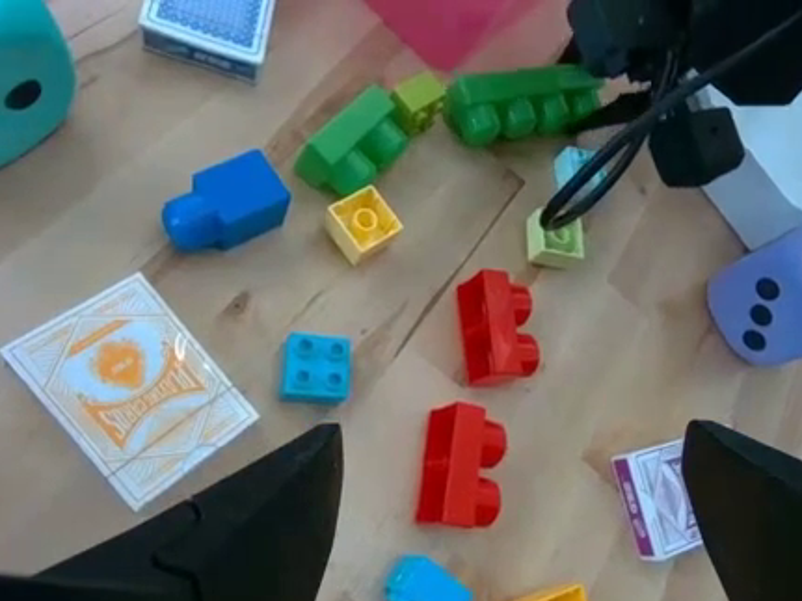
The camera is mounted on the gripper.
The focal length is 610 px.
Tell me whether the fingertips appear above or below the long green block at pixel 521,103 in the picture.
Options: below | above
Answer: below
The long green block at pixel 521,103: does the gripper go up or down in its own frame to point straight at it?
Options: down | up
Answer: up
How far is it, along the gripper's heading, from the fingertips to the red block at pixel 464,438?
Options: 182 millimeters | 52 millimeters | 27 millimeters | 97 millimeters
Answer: 182 millimeters
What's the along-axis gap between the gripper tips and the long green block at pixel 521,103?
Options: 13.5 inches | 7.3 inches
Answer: 13.5 inches
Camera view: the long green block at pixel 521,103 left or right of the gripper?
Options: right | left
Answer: right
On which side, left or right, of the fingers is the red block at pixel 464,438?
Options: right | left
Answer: left
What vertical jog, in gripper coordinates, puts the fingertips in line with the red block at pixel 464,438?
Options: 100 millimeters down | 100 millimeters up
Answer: 100 millimeters down
